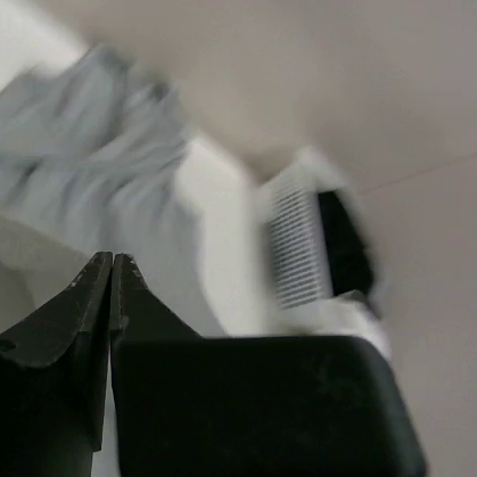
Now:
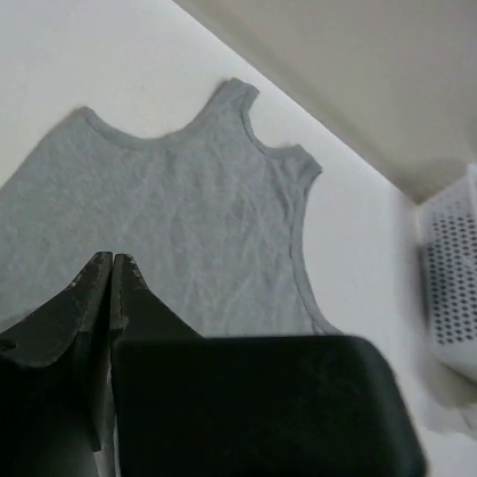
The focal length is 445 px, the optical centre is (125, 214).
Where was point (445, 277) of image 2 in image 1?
[285, 250]
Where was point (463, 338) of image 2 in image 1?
[299, 304]
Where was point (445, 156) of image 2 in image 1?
[282, 141]
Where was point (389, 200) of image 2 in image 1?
[238, 183]
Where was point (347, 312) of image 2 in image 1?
[205, 298]
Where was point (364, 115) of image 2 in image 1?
[212, 108]
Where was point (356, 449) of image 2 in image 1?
on the gripper
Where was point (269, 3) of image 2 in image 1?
[114, 6]
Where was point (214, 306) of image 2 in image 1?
hidden
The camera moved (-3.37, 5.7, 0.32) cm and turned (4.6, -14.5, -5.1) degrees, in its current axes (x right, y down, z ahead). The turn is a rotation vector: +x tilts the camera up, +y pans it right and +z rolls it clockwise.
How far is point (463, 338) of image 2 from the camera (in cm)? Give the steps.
Same point in image 1: (299, 304)
Lens distortion: too large to triangulate
Depth ≈ 60.2 cm
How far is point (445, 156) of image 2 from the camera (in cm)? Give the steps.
Same point in image 1: (282, 141)
Lens distortion: small
Without the rotation = (282, 141) rotated by (-4.6, 14.5, 5.1) degrees = (427, 191)
Parallax in y = 191 - 156 = 35 px
Pixels from centre = 191 - 214 = -23 px
Depth = (focal length × move down - pixels from centre × move ahead) / parallax = (445 × 5.7 - (-23) × 0.32) / 35 = (2536.5 - (-7.36)) / 35 = 2543.86 / 35 = 72.7 cm
